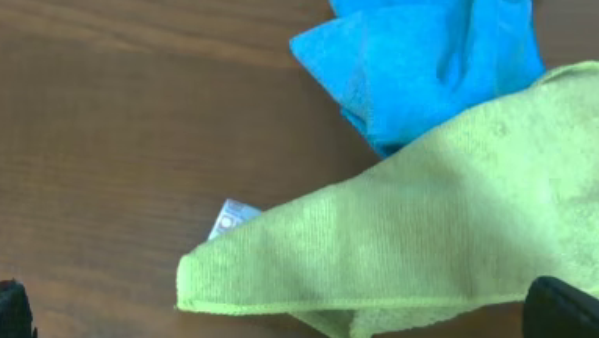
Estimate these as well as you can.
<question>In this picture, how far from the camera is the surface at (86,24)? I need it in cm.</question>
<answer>34.0 centimetres or so.</answer>
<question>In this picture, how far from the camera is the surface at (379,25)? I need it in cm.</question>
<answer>29.0 centimetres or so.</answer>
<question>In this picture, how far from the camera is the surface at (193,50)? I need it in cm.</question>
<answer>34.2 centimetres or so.</answer>
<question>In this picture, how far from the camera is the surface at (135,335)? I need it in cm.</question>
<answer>24.1 centimetres or so.</answer>
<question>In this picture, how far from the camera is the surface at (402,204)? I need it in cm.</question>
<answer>24.6 centimetres or so.</answer>
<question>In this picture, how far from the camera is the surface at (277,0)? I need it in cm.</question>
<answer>38.4 centimetres or so.</answer>
